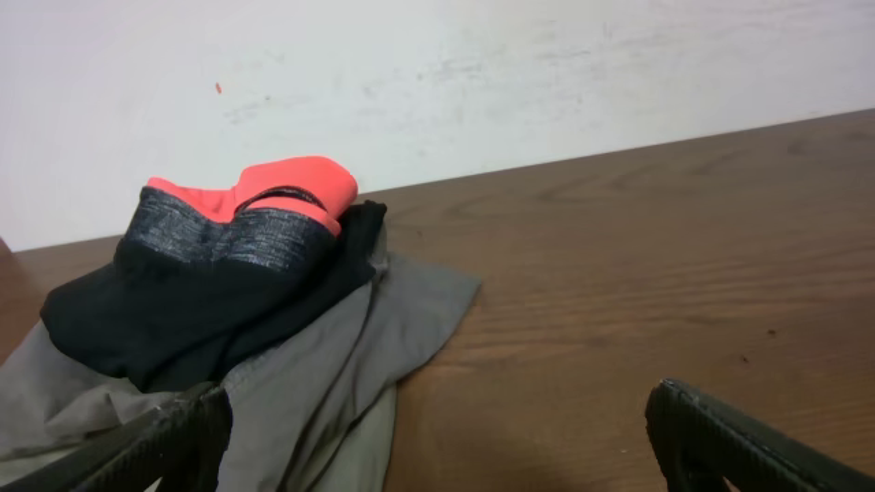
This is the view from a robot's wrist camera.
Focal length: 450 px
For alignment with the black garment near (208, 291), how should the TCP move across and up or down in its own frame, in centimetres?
left 12.0 cm, then down 5.0 cm
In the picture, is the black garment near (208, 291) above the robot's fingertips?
yes
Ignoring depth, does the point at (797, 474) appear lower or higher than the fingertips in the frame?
lower
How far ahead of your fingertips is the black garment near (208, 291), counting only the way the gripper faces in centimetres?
around 12.4 cm
